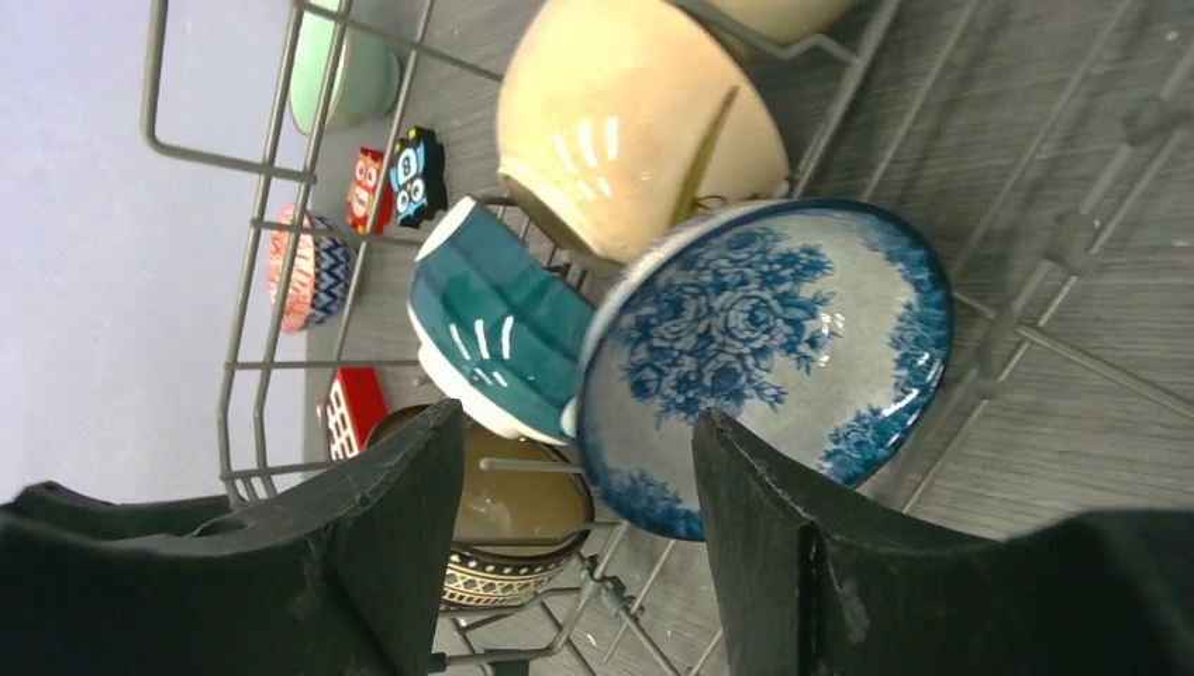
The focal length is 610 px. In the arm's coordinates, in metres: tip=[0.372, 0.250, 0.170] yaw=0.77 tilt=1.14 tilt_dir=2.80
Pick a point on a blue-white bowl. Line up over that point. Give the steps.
Blue-white bowl: at (773, 320)
Going straight down, the gripper lands at: (759, 412)
Gap right in the picture ≈ 0.009 m
Gap up in the picture ≈ 0.031 m
Picture right, in the arm's axes = (cos(yaw), sin(yaw)) = (cos(0.77), sin(0.77)) = (0.718, 0.696)
Picture up, in the arm's axes = (-sin(yaw), cos(yaw)) = (-0.696, 0.718)
Move = gap right × picture right + gap up × picture up = 0.009 × (0.718, 0.696) + 0.031 × (-0.696, 0.718) = (-0.015, 0.029) m
Goal = tip + move = (0.372, 0.250) + (-0.015, 0.029) = (0.357, 0.279) m
Distance to move = √((-0.015)² + 0.029²) = 0.033 m
Lined up to begin with (within 0.02 m)? 0.033 ≥ 0.02, so no
